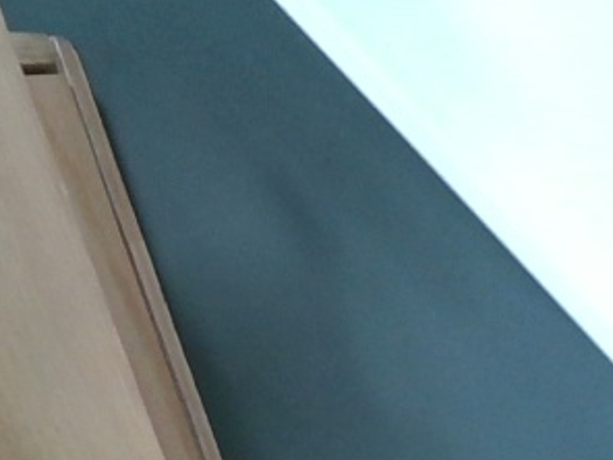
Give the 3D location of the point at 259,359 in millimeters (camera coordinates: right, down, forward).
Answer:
(-23, 63, 384)

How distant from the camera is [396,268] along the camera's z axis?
34.7 centimetres

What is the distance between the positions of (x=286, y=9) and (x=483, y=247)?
0.127 metres

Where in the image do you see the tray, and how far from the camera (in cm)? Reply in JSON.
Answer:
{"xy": [601, 59], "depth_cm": 29.8}

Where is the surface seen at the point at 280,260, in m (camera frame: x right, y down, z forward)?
(-0.012, 0.014, 0.369)

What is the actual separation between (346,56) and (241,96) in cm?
5.4

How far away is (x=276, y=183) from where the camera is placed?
14.23 inches

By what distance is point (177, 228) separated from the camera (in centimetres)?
38.7

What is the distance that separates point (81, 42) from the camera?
0.386 meters

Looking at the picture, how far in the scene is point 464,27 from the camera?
0.314m

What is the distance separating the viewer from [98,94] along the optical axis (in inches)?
15.27

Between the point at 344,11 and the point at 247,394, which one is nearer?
the point at 344,11

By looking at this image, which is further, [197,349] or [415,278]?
[197,349]

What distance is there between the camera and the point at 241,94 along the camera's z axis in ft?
1.176

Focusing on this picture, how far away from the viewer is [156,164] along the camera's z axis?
0.384 meters

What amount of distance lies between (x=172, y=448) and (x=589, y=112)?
234 millimetres

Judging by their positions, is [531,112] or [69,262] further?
[531,112]
